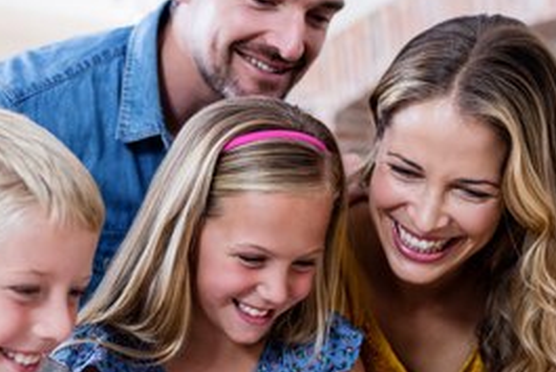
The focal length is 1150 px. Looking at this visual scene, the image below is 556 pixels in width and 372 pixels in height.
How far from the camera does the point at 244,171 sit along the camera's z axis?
1.27m

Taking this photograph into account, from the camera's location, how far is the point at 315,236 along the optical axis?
4.20 ft

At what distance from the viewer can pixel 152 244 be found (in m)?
1.27

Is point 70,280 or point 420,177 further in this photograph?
point 420,177

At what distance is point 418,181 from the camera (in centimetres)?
143

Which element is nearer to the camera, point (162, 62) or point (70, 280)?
point (70, 280)

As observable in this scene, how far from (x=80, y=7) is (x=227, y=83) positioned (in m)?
5.18

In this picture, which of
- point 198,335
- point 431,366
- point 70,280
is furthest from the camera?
point 431,366

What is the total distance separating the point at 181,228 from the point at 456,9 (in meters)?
3.72

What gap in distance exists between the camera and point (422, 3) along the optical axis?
490cm

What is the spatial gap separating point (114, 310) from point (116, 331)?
0.03m

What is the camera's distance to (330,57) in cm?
523

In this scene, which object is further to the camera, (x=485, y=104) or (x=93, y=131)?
(x=93, y=131)

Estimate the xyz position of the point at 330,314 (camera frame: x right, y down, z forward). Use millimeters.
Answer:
(63, 155, 1381)

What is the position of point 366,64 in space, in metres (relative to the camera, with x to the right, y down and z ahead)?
(0.39, -0.53, 5.07)

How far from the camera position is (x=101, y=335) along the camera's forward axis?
4.07 feet

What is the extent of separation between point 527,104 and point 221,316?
480 mm

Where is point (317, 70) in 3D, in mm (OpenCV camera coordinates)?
(181, -520, 5260)

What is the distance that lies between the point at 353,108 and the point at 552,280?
375cm

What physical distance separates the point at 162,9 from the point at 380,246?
549mm

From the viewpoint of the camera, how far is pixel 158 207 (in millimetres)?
1289

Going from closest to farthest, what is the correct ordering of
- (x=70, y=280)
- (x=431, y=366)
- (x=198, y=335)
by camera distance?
(x=70, y=280) → (x=198, y=335) → (x=431, y=366)

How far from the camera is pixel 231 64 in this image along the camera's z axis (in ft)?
5.54
